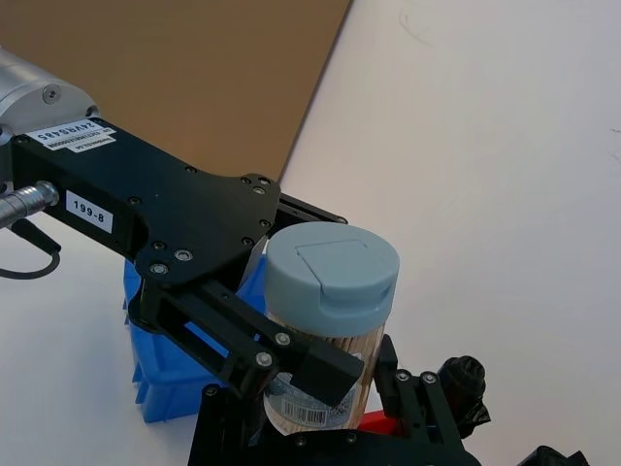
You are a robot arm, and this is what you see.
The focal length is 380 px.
Along the viewing direction, how far away is pixel (600, 162)? I need it in cm. Round it. Say it as you would aloud.
Thirty-six centimetres
If you measured straight from pixel (336, 122) to pixel (554, 74) with a ruler, what would you get? I need it in cm. Round it. Say it as you would aloud.
Thirty-eight centimetres
Find the depth of pixel (336, 122). I need it in cm. Round it. Say it as you would aloud.
Seventy-two centimetres
Compare the depth of pixel (554, 74) and pixel (202, 50). Which is farther?
Pixel (202, 50)
What's the distance from my viewpoint to pixel (477, 349)? I need it in cm. Round it. Say it as you would aloud.
Forty-five centimetres
is pixel (377, 254) closer than 20 centimetres to the camera
(yes/no)
Yes
is the camera less than 92 centimetres away from pixel (469, 249)
(yes/no)
Yes
What's the spatial distance between pixel (600, 162) and pixel (477, 349)? I need it in cm. Round it. Say it as you would aloud.
Twenty-four centimetres
